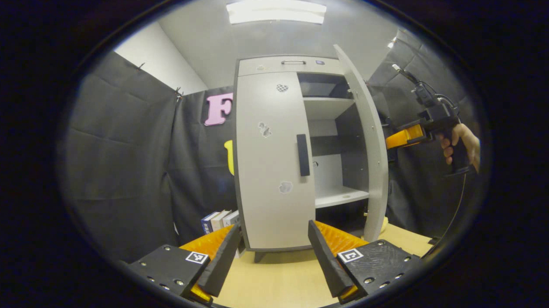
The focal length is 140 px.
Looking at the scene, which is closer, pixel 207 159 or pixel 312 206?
pixel 312 206

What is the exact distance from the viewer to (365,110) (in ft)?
1.512

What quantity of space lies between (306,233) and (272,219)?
6.25 inches

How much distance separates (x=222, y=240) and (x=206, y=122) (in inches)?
50.07

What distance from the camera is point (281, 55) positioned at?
555 millimetres

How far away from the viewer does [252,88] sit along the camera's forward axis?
0.538 m

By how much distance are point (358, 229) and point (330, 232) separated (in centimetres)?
62.0

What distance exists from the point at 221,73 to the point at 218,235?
344.0 cm

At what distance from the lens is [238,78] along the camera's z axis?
0.553 m

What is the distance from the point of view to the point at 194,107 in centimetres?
116.5

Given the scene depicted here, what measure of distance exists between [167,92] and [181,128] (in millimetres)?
491

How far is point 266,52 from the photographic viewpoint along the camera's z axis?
6.508 ft

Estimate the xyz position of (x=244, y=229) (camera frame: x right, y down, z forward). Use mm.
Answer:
(-121, 344, 479)

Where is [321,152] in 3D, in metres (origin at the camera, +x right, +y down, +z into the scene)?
(0.270, -0.013, 0.764)

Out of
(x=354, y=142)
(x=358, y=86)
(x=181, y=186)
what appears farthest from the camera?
(x=181, y=186)

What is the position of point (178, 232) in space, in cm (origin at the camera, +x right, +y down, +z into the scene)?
(-92.3, 85.6, 90.5)

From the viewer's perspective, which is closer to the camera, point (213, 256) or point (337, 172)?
point (213, 256)

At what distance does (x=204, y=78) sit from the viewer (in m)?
2.576

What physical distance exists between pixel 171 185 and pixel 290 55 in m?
1.439

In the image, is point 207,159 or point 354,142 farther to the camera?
point 207,159

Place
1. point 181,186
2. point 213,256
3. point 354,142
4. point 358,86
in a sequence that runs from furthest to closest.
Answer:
point 181,186 → point 354,142 → point 358,86 → point 213,256

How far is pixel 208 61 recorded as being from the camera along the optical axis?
6.599 feet

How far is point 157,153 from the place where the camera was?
2.776 feet
